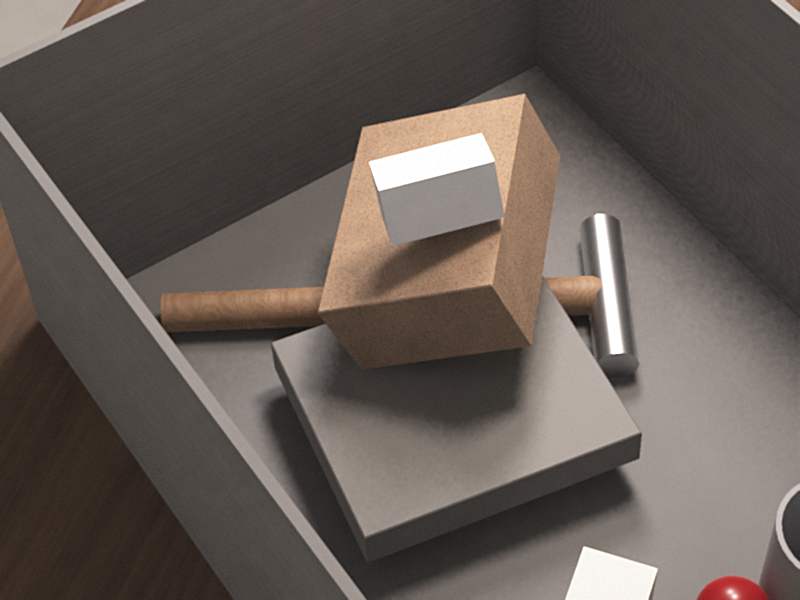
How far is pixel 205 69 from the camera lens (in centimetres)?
106.9

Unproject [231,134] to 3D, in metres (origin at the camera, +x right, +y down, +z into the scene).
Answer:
(-0.106, -0.104, 1.123)

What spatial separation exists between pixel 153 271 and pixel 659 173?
1.119 feet

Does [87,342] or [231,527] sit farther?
[87,342]

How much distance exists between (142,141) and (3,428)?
19.6 cm

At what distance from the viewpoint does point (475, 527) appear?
1.037 metres

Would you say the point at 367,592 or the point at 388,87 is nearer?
the point at 367,592

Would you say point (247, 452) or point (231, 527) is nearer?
point (247, 452)

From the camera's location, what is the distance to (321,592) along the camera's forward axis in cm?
80.9

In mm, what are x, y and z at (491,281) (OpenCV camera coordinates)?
(50, -10, 970)

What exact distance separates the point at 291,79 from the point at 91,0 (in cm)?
27.4

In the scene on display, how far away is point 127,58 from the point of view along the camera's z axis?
3.363 feet

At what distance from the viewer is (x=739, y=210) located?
3.681 feet

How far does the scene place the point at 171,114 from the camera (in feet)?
3.538

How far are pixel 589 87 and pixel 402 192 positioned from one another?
292 mm

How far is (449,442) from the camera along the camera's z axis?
1.018 m

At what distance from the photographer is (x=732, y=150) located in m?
1.095

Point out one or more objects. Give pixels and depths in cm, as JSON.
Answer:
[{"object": "block", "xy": [437, 189], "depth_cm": 96.9}]
